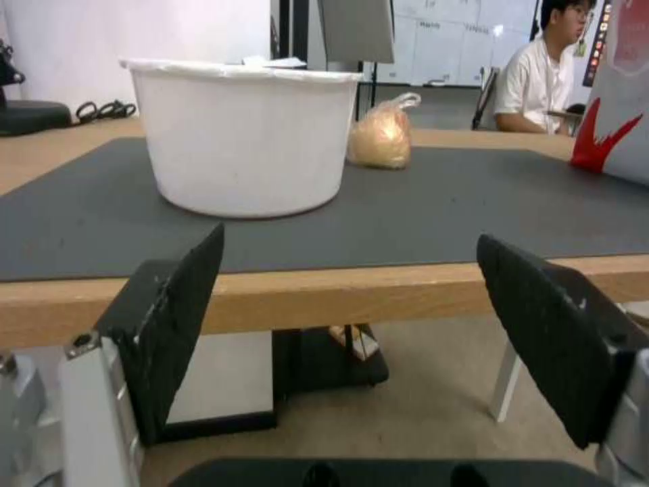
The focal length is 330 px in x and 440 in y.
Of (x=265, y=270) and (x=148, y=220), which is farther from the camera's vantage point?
(x=148, y=220)

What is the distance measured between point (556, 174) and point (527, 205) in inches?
7.86

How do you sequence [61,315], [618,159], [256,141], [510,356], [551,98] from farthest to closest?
[551,98] → [510,356] → [618,159] → [256,141] → [61,315]

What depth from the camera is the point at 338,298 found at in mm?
229

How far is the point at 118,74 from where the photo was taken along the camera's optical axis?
722mm

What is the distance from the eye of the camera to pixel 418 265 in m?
0.254

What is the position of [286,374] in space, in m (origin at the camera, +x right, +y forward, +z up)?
(-0.136, 1.183, -0.351)

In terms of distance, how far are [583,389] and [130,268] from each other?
240mm

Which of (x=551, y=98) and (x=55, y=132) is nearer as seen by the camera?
(x=55, y=132)

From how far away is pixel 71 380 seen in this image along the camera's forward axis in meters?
0.069

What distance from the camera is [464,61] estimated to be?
9.283ft

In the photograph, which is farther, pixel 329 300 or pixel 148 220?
pixel 148 220

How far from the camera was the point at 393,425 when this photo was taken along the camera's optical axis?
1.125 metres

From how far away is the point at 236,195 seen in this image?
275mm

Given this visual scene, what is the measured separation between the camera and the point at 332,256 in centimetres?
25.3

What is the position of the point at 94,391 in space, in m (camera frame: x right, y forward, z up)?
(-0.048, 0.067, -0.023)

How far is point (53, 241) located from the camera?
0.240m

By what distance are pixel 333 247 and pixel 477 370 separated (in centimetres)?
132.6

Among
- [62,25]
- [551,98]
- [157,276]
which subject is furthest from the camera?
[551,98]

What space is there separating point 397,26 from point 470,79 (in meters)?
0.766

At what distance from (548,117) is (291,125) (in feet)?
7.082

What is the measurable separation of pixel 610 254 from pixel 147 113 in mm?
420

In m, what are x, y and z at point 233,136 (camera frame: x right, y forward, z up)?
(-0.070, 0.251, 0.063)
